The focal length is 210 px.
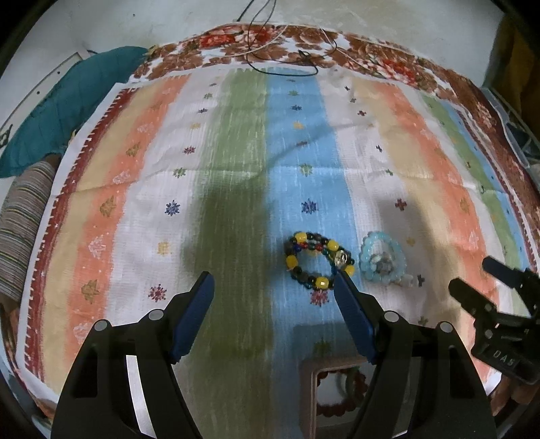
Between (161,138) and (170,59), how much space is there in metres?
0.47

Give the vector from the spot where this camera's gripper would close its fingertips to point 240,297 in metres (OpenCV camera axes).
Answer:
(-0.036, 0.045, 0.080)

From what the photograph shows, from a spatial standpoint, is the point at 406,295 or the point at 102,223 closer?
the point at 406,295

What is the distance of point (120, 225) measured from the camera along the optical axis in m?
0.24

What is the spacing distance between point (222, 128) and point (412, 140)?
0.39 m

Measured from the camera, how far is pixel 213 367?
0.17 metres

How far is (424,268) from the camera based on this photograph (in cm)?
22.5

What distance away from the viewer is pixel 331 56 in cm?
50.2

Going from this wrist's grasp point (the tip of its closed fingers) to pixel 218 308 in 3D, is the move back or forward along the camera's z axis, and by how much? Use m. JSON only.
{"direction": "forward", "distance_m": 0.073}

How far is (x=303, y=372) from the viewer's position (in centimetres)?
17.3

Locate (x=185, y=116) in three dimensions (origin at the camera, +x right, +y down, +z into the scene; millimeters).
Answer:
(-179, -216, 354)

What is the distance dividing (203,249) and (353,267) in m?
0.18

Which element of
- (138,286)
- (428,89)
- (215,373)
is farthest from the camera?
(428,89)

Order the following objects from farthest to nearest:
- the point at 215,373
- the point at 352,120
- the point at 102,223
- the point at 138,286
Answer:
the point at 352,120, the point at 102,223, the point at 138,286, the point at 215,373

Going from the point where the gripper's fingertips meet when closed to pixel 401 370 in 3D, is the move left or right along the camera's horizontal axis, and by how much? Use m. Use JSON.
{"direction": "right", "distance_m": 0.041}

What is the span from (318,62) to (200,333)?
71.6 cm

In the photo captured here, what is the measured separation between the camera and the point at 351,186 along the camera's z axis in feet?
0.92

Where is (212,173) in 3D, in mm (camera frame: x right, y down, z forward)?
(-89, -73, 288)

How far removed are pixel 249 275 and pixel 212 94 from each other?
0.40 metres

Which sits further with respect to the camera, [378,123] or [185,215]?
[378,123]

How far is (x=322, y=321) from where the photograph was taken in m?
0.20

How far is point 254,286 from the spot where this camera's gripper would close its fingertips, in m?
0.10

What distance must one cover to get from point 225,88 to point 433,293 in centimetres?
55.9

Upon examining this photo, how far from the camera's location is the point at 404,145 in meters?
0.33

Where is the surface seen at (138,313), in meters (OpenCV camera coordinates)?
(-0.160, 0.107, 0.190)

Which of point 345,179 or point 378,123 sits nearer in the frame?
point 345,179

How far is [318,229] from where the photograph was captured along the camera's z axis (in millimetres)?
254
